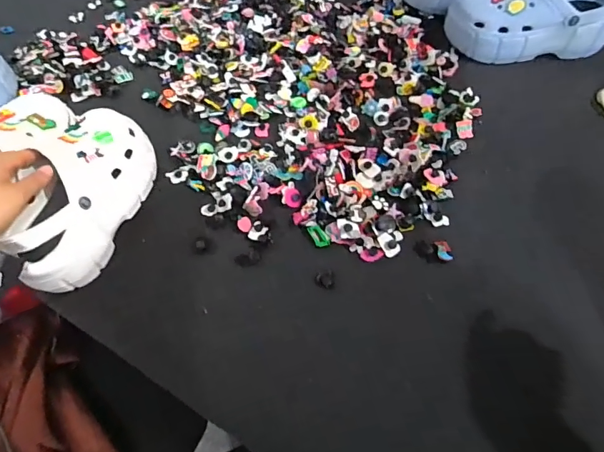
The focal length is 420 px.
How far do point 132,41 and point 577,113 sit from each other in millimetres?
752

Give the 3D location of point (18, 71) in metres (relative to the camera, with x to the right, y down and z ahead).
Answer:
(-0.511, -0.279, 0.733)

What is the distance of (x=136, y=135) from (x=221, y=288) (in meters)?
0.234

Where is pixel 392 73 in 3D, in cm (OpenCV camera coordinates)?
(15.0, -25.2, 68.8)

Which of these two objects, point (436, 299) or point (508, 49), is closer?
point (436, 299)

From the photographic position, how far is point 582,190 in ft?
1.874

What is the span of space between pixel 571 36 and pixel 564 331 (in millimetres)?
462

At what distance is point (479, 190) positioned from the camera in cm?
56.7

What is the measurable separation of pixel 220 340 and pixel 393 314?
207 mm

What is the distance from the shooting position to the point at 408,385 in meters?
0.464

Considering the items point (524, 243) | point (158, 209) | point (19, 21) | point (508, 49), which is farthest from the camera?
point (19, 21)

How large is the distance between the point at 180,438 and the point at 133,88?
2.025 ft

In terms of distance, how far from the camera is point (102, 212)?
48.4cm

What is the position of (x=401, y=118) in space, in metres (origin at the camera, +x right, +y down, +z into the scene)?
(0.151, -0.165, 0.636)

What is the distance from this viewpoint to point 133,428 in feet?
2.403

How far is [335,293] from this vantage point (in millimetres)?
515

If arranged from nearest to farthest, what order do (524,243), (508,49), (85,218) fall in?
(85,218)
(524,243)
(508,49)

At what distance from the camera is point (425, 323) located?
1.574ft

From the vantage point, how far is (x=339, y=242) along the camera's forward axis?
1.759 feet

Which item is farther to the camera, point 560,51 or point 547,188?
point 560,51

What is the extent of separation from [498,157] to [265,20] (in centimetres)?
45.2

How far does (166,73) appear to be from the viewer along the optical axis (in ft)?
2.336

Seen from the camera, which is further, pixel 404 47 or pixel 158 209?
pixel 404 47
